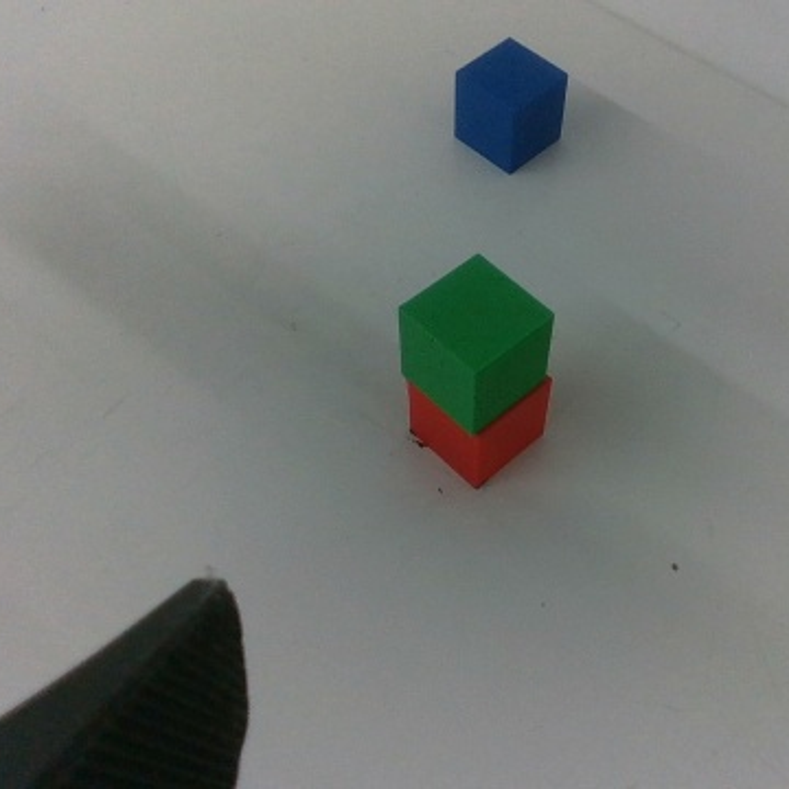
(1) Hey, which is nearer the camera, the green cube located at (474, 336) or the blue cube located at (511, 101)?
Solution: The green cube.
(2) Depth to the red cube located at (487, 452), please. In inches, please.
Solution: 19 inches.
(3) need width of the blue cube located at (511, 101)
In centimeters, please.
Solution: 8 centimeters.
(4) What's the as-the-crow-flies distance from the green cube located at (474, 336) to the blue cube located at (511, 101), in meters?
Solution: 0.21 meters.
